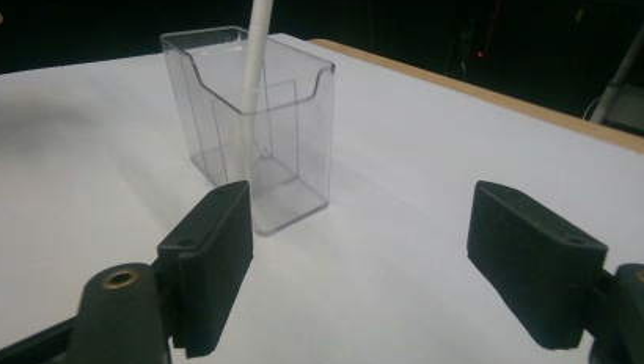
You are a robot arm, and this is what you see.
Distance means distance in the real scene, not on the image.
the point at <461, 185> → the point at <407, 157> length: 5.6 cm
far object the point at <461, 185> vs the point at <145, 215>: the point at <461, 185>
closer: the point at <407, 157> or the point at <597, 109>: the point at <407, 157>
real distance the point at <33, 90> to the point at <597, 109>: 183.9 cm
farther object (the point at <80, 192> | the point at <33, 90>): the point at <33, 90>
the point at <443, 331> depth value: 17.2 cm
